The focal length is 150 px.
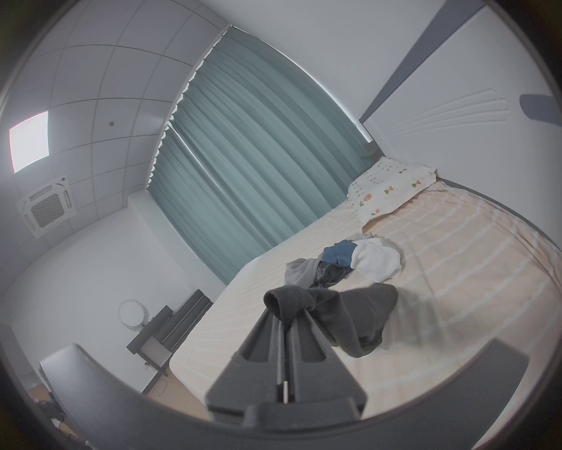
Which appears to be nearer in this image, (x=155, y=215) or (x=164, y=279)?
(x=164, y=279)

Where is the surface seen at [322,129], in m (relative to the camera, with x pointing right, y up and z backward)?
(0.418, 0.952, -1.319)

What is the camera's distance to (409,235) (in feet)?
1.383

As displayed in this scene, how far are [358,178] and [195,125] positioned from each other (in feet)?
6.950

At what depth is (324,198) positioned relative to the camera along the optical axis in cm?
161.6

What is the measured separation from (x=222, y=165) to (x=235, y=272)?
184.5cm

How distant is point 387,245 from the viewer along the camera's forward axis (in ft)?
1.335

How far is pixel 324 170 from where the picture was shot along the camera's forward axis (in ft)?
4.900

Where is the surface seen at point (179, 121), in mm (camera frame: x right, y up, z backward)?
(-1492, 1528, -1705)

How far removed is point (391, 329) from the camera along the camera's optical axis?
0.250 m

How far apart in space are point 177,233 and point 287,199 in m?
2.460

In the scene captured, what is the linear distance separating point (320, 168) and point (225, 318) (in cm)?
158.6

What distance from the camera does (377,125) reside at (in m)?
0.711

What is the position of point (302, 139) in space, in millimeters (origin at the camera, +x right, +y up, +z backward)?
(228, 876, -1419)

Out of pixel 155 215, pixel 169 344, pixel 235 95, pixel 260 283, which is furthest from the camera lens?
pixel 155 215

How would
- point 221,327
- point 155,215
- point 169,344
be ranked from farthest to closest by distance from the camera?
point 155,215 → point 169,344 → point 221,327

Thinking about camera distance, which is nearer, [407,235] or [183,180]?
[407,235]

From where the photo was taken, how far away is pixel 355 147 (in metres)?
1.300

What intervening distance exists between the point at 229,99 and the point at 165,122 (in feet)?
4.115

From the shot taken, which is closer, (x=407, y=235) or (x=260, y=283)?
(x=407, y=235)

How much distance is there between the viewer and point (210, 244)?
8.359ft

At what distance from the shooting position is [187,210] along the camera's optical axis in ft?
7.852

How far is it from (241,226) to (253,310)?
4.919 ft
